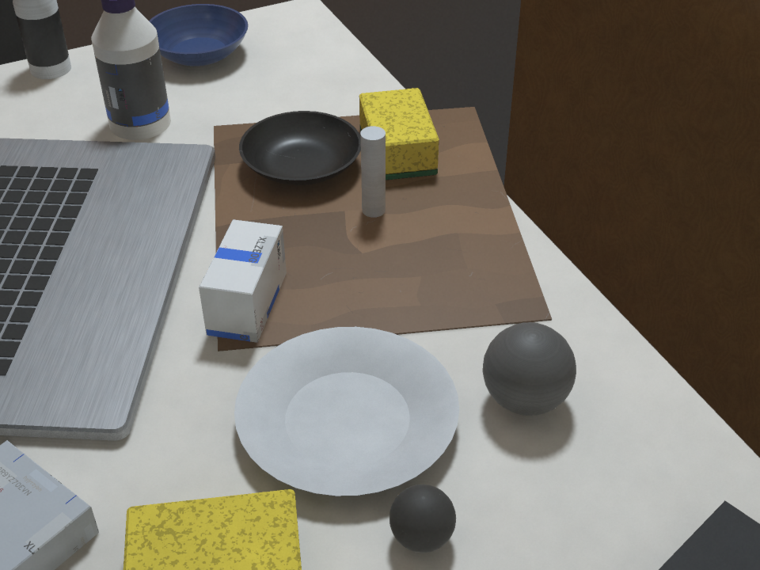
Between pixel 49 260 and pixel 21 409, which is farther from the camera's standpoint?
pixel 49 260

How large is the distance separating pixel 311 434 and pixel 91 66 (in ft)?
1.923

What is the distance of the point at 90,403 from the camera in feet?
2.482

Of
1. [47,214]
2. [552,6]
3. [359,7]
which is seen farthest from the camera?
[359,7]

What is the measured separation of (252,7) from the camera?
262.8cm

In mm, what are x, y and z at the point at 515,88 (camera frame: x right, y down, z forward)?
(195, -283, 1508)

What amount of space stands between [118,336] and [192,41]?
18.94 inches

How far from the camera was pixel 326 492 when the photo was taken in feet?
2.267

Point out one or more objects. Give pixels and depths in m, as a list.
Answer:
- plate (347, 411): 0.763 m
- bowl (300, 147): 1.013 m

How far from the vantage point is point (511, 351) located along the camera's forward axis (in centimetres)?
72.8

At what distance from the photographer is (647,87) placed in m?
1.228

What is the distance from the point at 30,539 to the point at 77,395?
13.6 centimetres

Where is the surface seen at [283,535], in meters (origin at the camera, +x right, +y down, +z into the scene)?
(-0.059, 0.155, 0.647)

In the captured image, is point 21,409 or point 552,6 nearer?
point 21,409

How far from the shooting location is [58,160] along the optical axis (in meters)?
0.985

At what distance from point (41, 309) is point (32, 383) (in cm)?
8.1

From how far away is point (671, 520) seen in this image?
0.695m

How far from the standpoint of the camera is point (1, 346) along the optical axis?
2.621 ft
